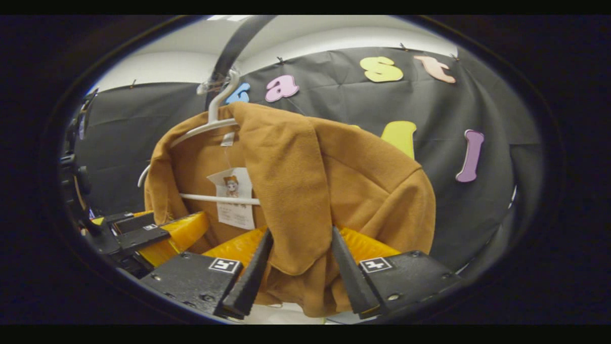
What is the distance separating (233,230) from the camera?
0.162 metres

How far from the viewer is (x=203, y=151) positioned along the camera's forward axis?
0.503 feet

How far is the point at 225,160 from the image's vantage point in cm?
15.2

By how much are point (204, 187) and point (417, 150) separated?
2.173 ft

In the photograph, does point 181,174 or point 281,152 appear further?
point 181,174

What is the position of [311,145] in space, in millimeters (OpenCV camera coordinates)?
(5, -23, 118)

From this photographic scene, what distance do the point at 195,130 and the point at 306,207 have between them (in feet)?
0.490

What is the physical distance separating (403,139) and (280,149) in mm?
574

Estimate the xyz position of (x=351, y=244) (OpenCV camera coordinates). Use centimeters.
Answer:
(3.5, 6.1, 9.8)

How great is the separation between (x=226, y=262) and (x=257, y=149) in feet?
0.303

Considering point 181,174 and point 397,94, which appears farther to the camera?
point 397,94

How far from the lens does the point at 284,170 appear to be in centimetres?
11.0

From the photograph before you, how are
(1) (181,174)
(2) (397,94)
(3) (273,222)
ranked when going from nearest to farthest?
(3) (273,222) → (1) (181,174) → (2) (397,94)

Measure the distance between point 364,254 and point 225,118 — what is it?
0.188 meters

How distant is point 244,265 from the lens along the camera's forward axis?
69mm

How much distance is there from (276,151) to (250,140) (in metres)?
0.027

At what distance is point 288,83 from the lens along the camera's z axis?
2.103 ft

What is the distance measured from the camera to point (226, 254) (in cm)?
7.9

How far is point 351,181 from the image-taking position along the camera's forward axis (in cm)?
12.0

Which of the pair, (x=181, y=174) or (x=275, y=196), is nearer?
(x=275, y=196)

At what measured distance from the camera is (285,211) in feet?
0.353

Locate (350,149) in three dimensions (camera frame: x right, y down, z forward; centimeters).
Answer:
(3.5, -2.0, 11.7)

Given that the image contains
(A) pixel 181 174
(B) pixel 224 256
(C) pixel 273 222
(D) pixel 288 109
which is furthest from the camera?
(D) pixel 288 109
